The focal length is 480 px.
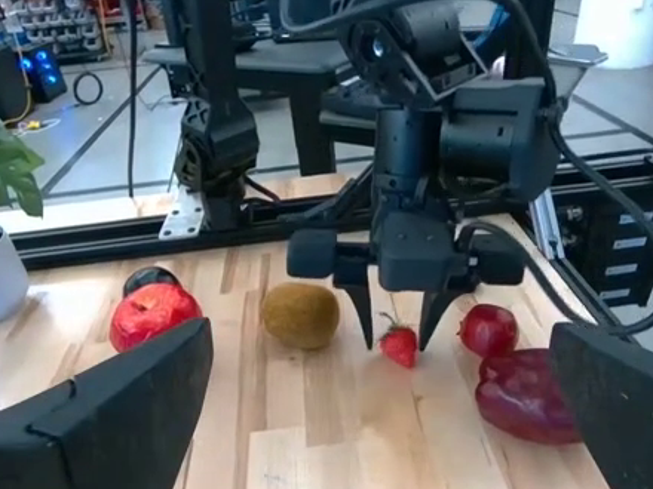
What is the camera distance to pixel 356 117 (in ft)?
2.554

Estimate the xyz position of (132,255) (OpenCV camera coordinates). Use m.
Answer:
(-0.240, 0.014, 0.603)

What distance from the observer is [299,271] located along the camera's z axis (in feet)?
1.240

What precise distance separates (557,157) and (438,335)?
0.190 metres

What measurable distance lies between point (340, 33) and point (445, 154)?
0.365ft

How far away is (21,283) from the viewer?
0.539 meters

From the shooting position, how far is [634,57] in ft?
12.408

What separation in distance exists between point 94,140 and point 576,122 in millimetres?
3340

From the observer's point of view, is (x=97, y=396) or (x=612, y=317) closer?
(x=97, y=396)

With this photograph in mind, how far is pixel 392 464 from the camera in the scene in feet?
1.110

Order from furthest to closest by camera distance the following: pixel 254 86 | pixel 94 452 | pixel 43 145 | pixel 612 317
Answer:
pixel 43 145 > pixel 254 86 > pixel 612 317 > pixel 94 452

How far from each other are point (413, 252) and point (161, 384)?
0.252m

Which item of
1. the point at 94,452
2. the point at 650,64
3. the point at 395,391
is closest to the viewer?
the point at 94,452

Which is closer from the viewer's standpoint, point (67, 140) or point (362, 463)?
point (362, 463)

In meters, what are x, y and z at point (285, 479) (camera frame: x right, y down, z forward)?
(-0.029, 0.167, 0.337)

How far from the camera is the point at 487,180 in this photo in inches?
13.26

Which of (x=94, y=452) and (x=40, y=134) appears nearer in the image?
(x=94, y=452)

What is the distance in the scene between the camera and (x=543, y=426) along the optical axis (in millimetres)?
310

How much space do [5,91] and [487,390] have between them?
4.592 meters

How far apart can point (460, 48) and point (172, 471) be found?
335mm

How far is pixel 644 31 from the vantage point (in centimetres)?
367.5

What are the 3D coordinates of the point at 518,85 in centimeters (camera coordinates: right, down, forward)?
(12.3, -10.2, 30.5)

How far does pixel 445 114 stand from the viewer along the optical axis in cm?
33.4
